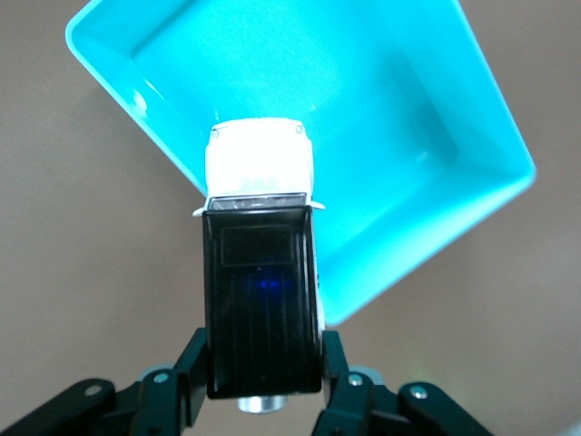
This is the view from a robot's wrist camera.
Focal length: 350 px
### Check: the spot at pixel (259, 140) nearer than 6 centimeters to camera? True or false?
false

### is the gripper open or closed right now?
It's closed around the toy vehicle.

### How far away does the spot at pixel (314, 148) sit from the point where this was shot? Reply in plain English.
38.0 centimeters from the camera.

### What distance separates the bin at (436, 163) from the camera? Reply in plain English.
40.6 centimeters, roughly.

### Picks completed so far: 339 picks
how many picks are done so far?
339 picks

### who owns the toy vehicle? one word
Unknown

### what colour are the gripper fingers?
Black

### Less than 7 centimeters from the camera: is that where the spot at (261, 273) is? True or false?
false

